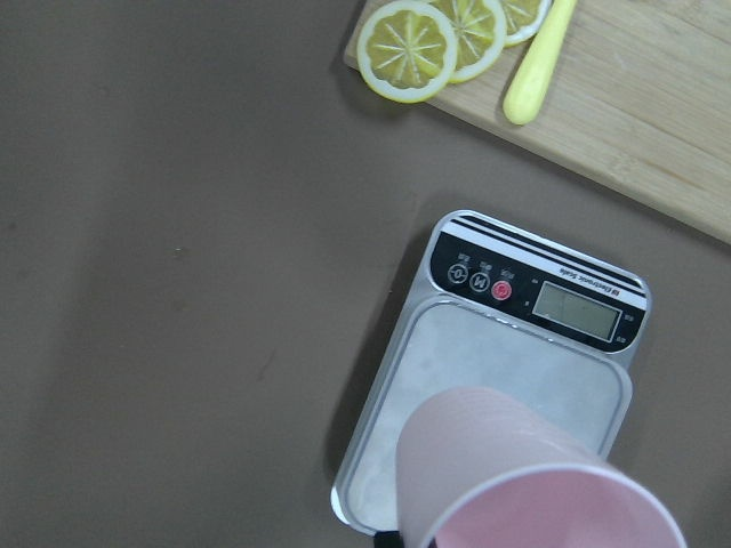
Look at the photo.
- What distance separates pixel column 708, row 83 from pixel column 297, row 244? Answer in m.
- 0.28 m.
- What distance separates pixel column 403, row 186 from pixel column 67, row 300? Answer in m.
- 0.22 m.
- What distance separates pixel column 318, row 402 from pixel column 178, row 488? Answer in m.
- 0.10 m.
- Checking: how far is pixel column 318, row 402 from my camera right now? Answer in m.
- 0.34 m.
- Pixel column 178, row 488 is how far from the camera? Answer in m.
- 0.34 m.
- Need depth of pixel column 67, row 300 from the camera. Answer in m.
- 0.33 m.
